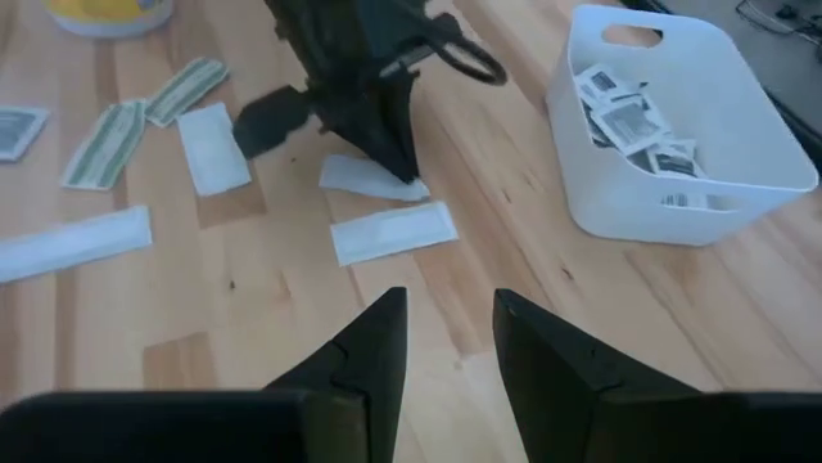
- sideways move needed to align with the flat white packet at <373, 179>? Report lengths in mm. Roughly is fine.
= 45 to the left
- Camera-to-flat white packet at <373, 179> range? Report lengths in mm. Roughly is fine. Just the number.
= 333
